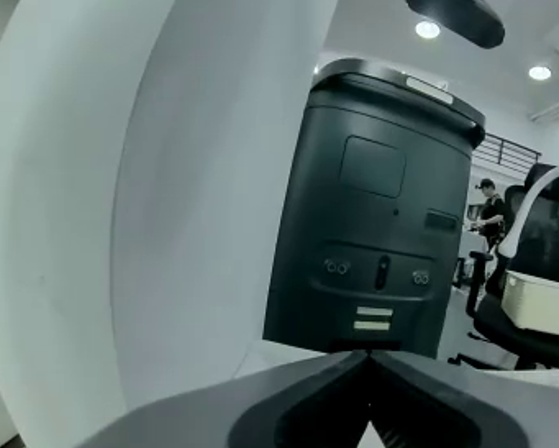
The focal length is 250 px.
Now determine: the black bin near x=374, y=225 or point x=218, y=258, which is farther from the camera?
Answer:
The black bin near x=374, y=225
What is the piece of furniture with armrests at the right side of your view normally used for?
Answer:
It is an office chair, normally used for sitting at a desk.
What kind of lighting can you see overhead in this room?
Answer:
Bright round lights set into the ceiling light the room.
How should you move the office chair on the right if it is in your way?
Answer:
Push it slowly and steadily, making sure the pale box-like item at its seat doesn't fall.
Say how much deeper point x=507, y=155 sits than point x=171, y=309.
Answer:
164.5 inches
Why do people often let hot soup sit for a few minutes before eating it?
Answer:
They let it cool so that it doesn't burn their mouth.
